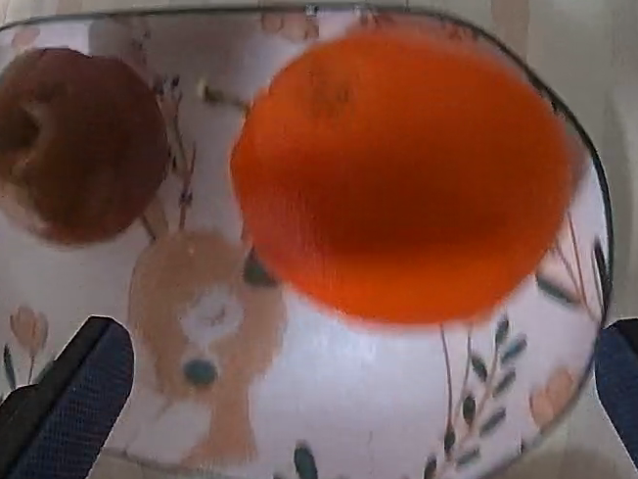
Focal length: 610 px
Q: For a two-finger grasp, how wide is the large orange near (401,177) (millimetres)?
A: Approximately 77 mm.
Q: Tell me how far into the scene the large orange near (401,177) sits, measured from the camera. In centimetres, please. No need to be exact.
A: Approximately 12 cm.
